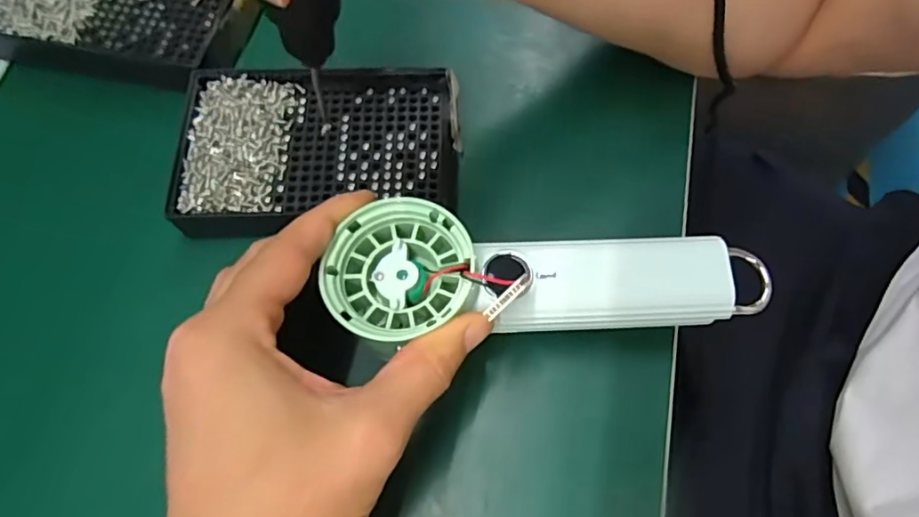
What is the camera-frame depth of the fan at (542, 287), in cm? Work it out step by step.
Edges: (321, 256), (762, 310)
True size parallel to the image plane ≈ 19.4 cm
Apparent size = sqrt((762 - 321)^2 + (310 - 256)^2) = 444 px
Focal length ≈ 580 px
Distance = focal length * true size / apparent size = 580 * 19.4 / 444 = 25.3 cm
